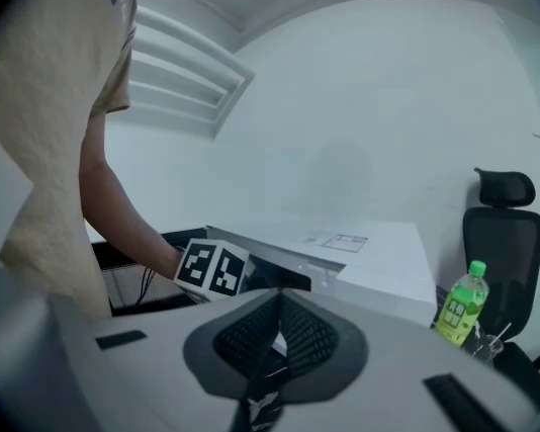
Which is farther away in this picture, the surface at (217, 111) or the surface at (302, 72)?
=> The surface at (217, 111).
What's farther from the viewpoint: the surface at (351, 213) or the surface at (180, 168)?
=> The surface at (180, 168).
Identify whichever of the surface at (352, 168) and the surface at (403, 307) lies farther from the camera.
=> The surface at (352, 168).
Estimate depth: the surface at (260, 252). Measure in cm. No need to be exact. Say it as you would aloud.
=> Twenty-four centimetres.
